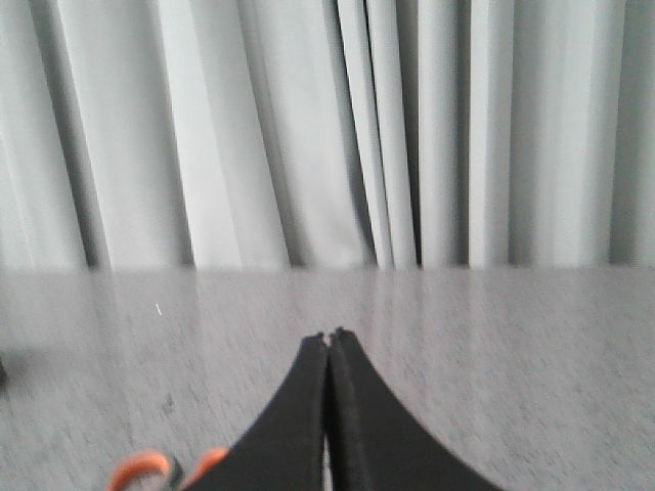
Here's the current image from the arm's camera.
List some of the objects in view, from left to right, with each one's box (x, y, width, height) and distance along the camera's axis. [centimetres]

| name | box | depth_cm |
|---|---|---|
| white curtain | [0, 0, 655, 270] | 62.7 |
| orange-handled scissors | [105, 447, 122, 44] | 28.0 |

